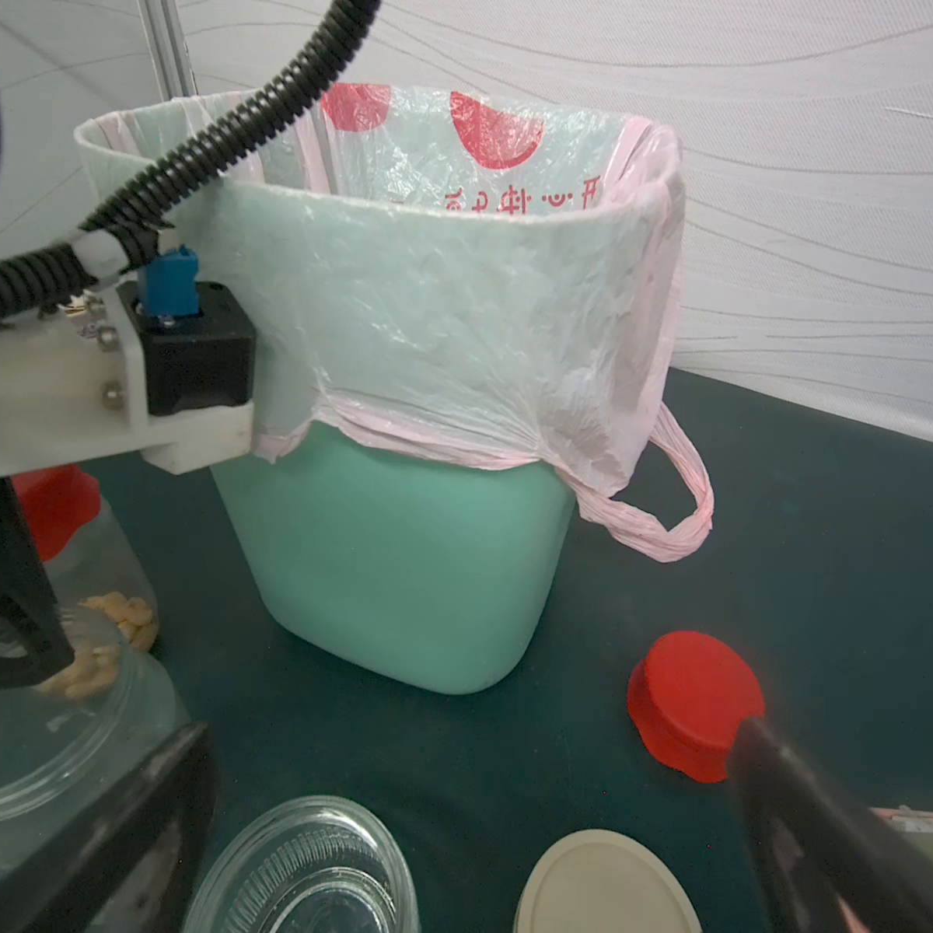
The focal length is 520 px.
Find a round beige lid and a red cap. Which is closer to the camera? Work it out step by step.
Round beige lid: pixel (602, 885), depth ≈ 23.5 cm
Red cap: pixel (691, 691), depth ≈ 28.8 cm
Depths: 23.5 < 28.8
Closer: round beige lid
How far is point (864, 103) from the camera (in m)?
0.448
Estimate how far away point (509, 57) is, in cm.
55.0
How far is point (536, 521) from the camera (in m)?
0.229
